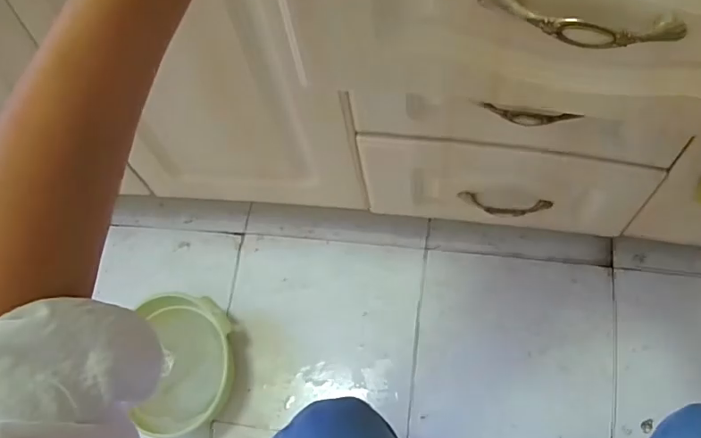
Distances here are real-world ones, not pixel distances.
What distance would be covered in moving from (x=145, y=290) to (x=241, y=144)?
341 mm

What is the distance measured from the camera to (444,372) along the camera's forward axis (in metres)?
0.753

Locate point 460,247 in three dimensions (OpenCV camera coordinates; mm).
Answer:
(169, 44, 828)

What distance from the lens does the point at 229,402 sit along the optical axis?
77.3 centimetres

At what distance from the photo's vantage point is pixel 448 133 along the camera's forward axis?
0.577m

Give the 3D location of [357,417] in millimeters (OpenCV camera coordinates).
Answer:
(2, 181, 484)

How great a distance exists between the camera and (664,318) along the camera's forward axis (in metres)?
0.735

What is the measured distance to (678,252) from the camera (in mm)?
759

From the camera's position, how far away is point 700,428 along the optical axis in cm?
42.0

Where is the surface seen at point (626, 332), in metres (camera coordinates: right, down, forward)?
(0.409, 0.168, 0.733)

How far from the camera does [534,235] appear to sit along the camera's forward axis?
81.9 cm

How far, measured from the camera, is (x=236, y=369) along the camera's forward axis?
0.779 m

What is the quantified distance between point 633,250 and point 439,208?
34.2 cm

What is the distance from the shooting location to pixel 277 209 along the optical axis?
2.973 ft
